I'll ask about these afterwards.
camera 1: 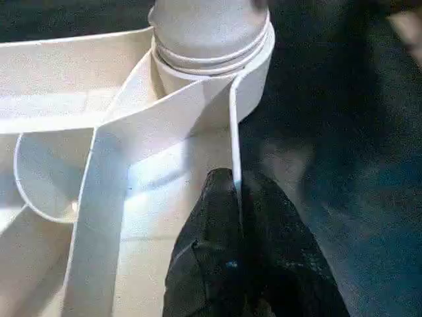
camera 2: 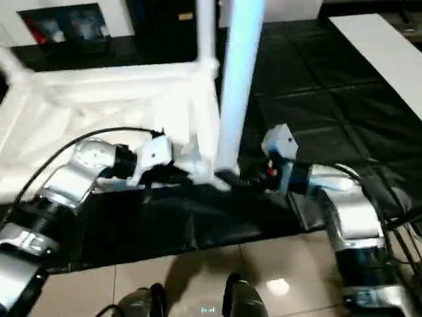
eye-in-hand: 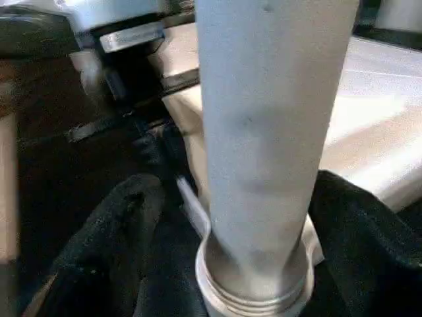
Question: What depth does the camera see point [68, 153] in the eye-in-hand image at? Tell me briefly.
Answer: Looks like 314 millimetres.

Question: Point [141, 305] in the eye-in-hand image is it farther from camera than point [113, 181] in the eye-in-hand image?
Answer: no

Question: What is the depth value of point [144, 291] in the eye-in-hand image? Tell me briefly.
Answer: I'd estimate 176 millimetres.

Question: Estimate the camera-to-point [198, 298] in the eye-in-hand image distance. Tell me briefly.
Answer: Maybe 171 millimetres.

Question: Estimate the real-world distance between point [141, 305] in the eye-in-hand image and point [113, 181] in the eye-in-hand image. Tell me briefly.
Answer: It comes to 136 millimetres.

